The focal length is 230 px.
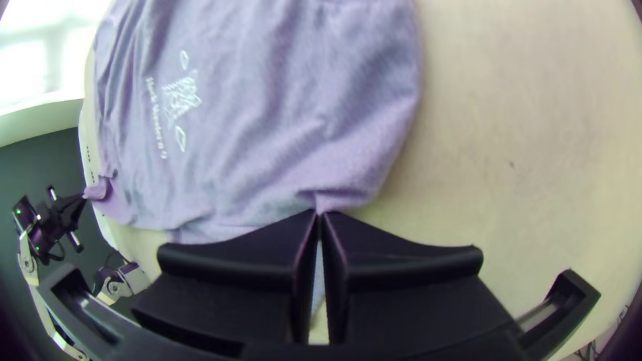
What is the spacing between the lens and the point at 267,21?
113 mm

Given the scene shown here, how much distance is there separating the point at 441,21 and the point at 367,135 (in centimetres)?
6.9

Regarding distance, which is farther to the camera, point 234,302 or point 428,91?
point 428,91

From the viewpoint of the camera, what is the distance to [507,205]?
0.290 feet

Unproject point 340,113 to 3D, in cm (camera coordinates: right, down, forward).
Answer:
(0.9, -1.9, 10.8)

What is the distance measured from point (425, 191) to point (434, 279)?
0.076 meters

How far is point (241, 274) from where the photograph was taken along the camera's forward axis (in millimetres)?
36

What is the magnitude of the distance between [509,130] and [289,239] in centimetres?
10.8

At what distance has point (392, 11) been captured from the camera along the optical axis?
90mm

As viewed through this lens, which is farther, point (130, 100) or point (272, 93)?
point (130, 100)

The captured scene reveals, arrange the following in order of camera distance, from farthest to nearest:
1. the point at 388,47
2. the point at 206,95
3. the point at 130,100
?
the point at 130,100, the point at 206,95, the point at 388,47

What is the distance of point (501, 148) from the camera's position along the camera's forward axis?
0.284ft

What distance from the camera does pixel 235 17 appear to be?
0.403 ft

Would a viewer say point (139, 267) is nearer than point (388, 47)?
No

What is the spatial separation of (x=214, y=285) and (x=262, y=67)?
11.2cm

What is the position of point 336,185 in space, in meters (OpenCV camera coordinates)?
(0.007, 0.015, 0.108)

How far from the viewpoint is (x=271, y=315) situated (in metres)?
0.031

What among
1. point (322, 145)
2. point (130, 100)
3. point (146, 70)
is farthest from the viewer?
point (130, 100)

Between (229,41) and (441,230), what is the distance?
0.554 feet

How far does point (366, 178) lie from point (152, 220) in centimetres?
27.1

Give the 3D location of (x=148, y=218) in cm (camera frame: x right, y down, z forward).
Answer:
(-22.2, 8.4, 22.5)

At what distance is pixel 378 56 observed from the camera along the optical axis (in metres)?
0.096

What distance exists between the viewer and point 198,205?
16.7 cm
